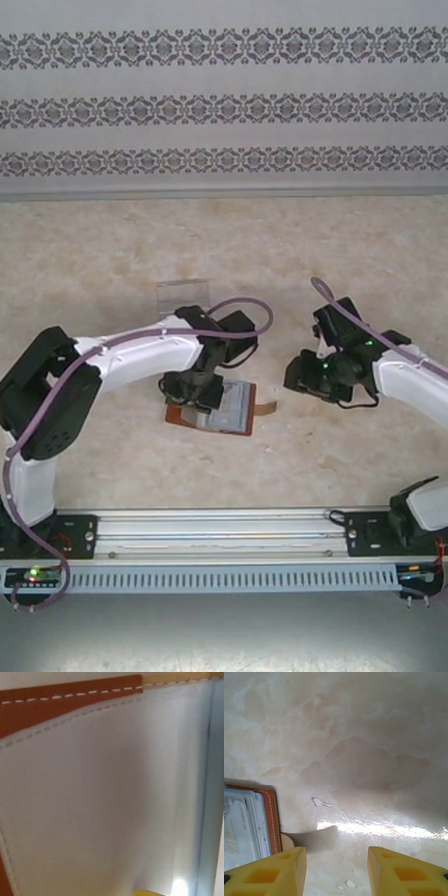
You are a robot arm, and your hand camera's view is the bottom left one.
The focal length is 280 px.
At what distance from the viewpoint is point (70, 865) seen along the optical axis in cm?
6.7

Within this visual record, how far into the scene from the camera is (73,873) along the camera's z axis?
0.224 ft

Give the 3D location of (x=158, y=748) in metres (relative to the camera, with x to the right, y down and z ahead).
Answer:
(0.012, -0.009, 0.079)

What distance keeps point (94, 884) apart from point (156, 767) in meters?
0.04

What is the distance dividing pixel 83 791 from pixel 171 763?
2.9 centimetres

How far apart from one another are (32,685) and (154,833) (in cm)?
5.8

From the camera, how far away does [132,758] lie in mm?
75

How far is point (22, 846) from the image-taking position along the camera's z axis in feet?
0.19

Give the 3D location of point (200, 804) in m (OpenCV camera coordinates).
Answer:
(0.027, 0.006, 0.088)

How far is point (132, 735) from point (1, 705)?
0.03m

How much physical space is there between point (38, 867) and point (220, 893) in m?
0.06

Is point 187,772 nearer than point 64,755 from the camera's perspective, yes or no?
No

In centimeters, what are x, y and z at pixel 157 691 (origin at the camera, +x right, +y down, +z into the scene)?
(1.2, -2.4, 7.5)

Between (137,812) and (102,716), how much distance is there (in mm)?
29

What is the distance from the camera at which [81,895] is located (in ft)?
0.24

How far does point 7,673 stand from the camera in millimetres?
83

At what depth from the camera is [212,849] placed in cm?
8.9

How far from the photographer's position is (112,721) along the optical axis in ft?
0.23

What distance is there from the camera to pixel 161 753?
8.0 centimetres
